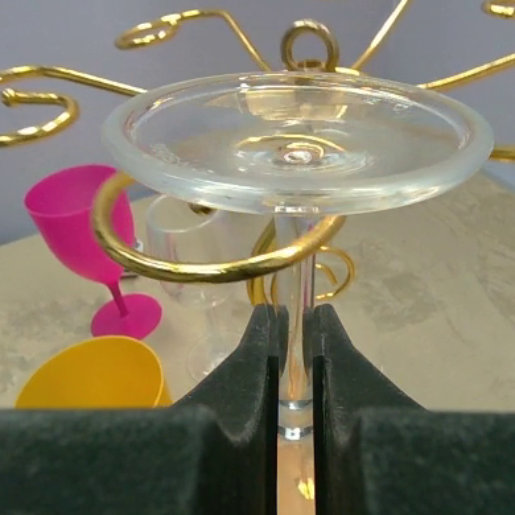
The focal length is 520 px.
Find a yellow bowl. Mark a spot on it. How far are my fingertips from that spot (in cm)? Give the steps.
Where the fingertips would meet: at (298, 314), depth ≈ 15.0 cm
Yellow bowl: at (106, 371), depth ≈ 32.2 cm
Ahead = object depth − fingertip depth = 32.2 − 15.0 = 17.2 cm
Right of the fingertips ≈ -12.1 cm
Down from the fingertips ≈ 5.4 cm
Distance = √(ahead² + right² + down²) = √(17.2² + (-12.1)² + 5.4²) = 21.7 cm
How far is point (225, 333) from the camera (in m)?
0.533
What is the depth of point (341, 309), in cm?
55.0
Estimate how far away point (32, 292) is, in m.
0.599
